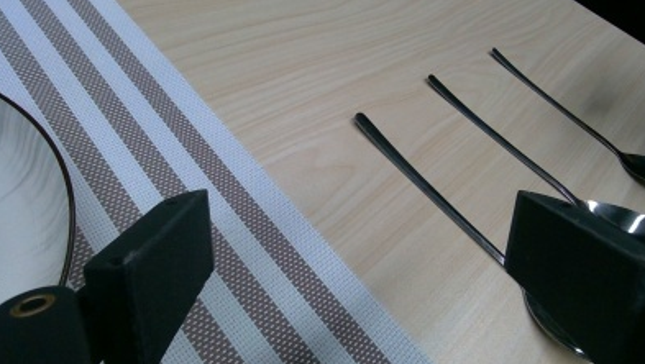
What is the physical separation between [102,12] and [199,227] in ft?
0.708

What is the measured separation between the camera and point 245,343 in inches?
5.51

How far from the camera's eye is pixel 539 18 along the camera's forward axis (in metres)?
0.390

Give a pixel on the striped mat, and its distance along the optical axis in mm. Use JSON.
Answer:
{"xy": [184, 176], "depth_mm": 176}

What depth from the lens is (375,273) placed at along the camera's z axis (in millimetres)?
170

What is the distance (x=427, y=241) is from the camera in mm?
187

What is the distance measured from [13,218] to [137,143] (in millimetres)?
59

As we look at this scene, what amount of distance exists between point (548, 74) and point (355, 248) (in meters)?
0.276

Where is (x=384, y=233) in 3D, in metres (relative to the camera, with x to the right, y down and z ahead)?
(0.032, 0.027, 0.184)

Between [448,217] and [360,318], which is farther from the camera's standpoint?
[448,217]

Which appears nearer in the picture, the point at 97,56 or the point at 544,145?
the point at 97,56

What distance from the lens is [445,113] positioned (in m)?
0.253

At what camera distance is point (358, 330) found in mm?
153

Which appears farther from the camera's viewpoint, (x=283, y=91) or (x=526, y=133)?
(x=526, y=133)

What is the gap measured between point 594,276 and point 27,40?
0.275m

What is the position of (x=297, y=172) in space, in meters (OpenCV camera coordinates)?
(-0.013, -0.005, 0.193)

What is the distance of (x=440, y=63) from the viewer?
11.42 inches

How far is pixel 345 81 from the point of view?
0.810 feet
